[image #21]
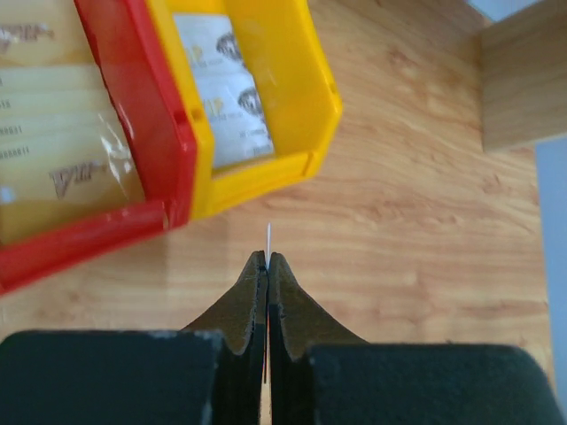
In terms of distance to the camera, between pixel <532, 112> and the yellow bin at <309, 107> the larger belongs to pixel <532, 112>.
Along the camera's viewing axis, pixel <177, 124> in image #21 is 20.2 centimetres out.
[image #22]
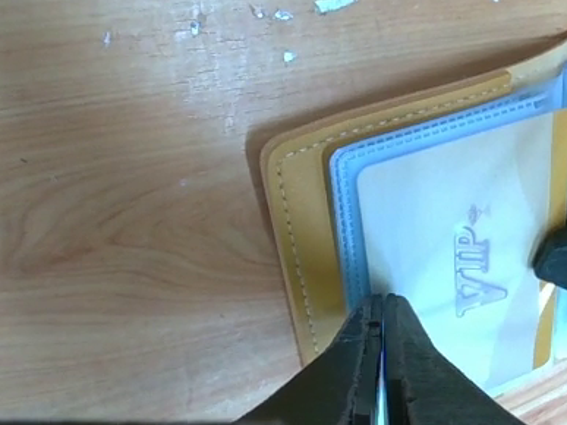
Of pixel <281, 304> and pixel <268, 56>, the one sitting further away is pixel <281, 304>.
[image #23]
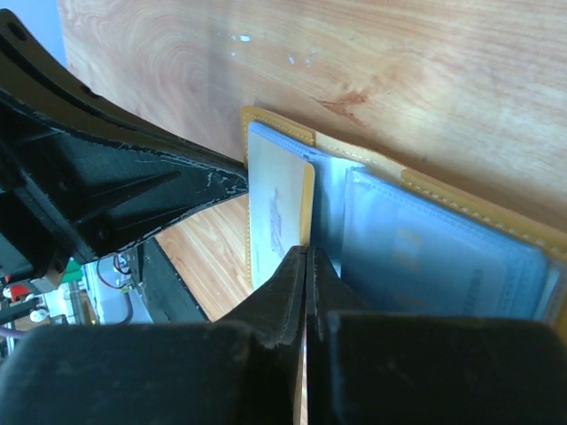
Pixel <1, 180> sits 14.1 centimetres from the camera.
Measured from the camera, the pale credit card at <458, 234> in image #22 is 14.6 centimetres away.
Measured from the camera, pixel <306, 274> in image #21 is 33.8 centimetres away.
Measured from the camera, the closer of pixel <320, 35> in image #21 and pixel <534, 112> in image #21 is pixel <320, 35> in image #21.
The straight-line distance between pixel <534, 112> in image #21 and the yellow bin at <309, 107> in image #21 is 38.1 centimetres.
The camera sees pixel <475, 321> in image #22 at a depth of 16.0 centimetres.
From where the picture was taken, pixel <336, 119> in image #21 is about 28.1 centimetres away.
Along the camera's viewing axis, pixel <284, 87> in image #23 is 16.1 centimetres out.
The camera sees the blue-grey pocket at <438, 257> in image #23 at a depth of 10.2 centimetres.
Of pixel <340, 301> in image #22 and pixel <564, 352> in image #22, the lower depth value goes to pixel <340, 301> in image #22.
